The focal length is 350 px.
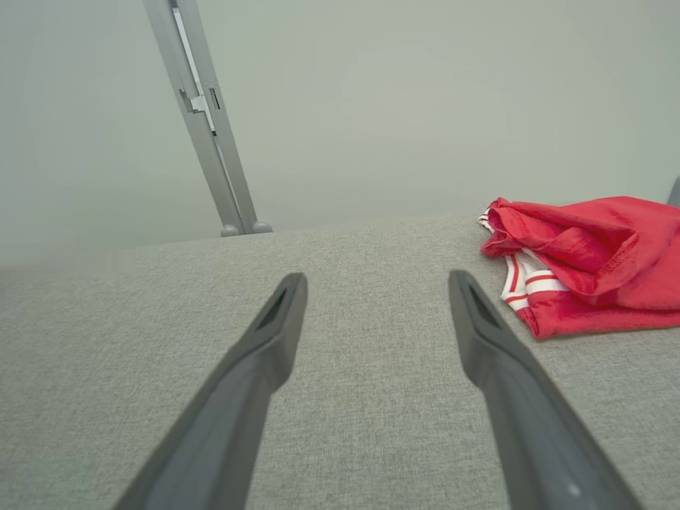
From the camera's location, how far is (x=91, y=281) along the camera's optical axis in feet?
1.191

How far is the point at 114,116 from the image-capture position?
2.106 feet

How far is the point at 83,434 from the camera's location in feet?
0.681

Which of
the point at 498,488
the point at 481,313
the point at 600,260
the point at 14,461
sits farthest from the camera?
the point at 600,260

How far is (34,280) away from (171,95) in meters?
0.390

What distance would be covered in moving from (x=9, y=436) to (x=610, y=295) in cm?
37.9

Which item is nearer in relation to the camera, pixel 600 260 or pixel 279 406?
pixel 279 406

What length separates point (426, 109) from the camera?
24.95 inches

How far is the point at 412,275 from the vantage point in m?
0.296

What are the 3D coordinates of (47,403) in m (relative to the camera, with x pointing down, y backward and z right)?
(0.095, -0.230, -0.186)

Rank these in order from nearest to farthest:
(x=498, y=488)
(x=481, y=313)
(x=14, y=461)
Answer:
1. (x=481, y=313)
2. (x=498, y=488)
3. (x=14, y=461)

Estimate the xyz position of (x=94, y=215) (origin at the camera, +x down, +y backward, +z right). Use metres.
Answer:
(-0.080, -0.738, -0.496)

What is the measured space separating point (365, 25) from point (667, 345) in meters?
0.588

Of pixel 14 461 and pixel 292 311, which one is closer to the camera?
pixel 292 311

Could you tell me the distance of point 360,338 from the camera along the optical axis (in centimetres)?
24.1

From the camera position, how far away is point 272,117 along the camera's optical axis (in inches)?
25.39

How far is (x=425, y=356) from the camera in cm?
22.0

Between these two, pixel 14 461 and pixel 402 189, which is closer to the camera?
pixel 14 461

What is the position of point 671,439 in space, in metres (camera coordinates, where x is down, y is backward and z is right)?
(0.092, -0.158, 0.163)

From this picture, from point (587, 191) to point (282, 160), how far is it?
64.2 centimetres

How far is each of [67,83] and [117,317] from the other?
545 mm

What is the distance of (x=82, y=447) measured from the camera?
0.201 metres

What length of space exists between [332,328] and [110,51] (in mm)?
636
